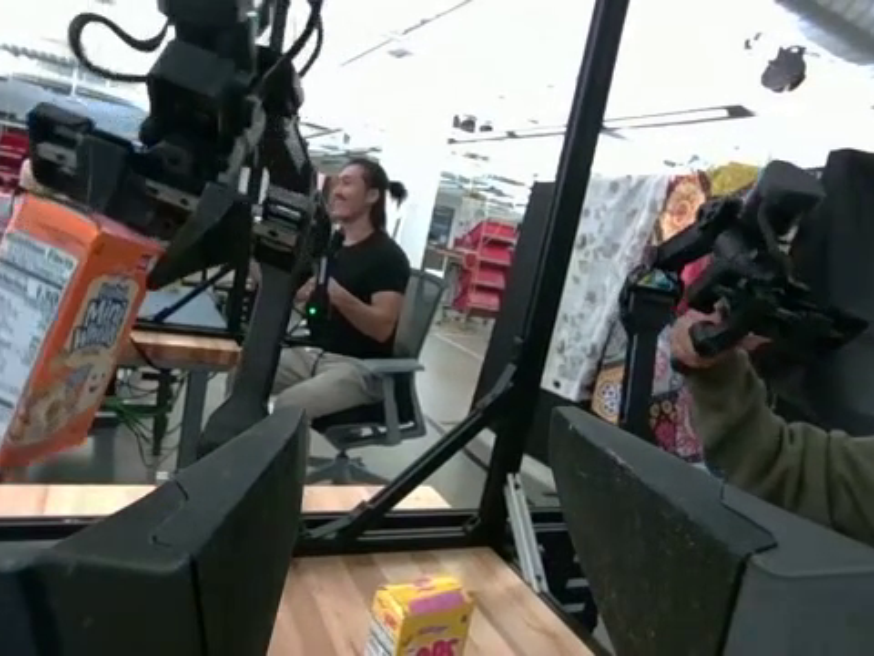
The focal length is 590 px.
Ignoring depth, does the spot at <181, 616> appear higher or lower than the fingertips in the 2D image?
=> Lower.
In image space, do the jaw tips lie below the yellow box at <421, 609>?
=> No.
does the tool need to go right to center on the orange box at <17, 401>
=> No.
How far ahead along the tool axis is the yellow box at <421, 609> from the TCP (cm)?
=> Approx. 26.9 cm.
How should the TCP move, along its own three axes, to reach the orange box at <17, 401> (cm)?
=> 17.5 cm left; 6.4 cm down; 14.0 cm forward.
